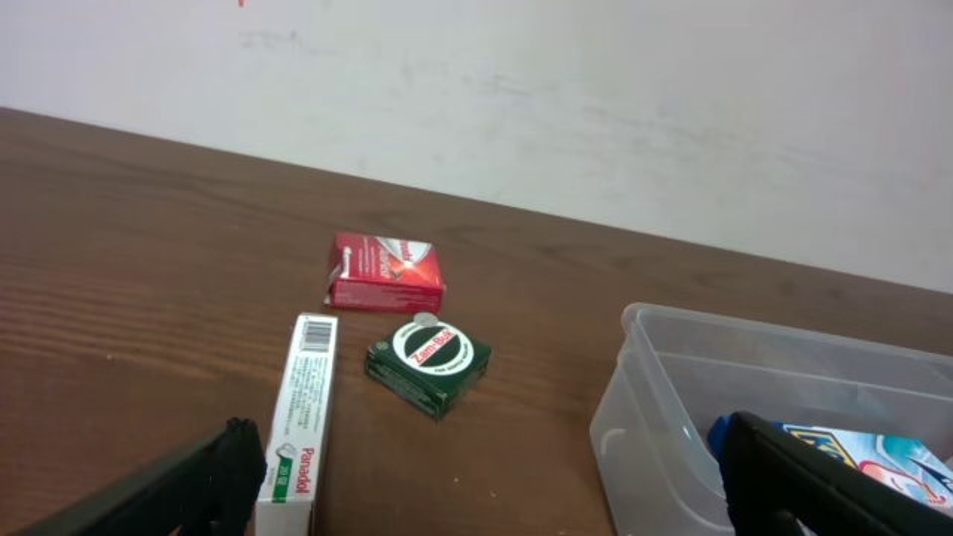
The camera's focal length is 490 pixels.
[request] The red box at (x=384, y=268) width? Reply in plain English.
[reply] The breadth of the red box at (x=384, y=268) is about 87 mm.
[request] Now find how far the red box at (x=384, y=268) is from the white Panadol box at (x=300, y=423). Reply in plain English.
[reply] From the white Panadol box at (x=300, y=423) to the red box at (x=384, y=268) it is 177 mm.
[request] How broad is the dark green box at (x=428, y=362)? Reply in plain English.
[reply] The breadth of the dark green box at (x=428, y=362) is about 63 mm.
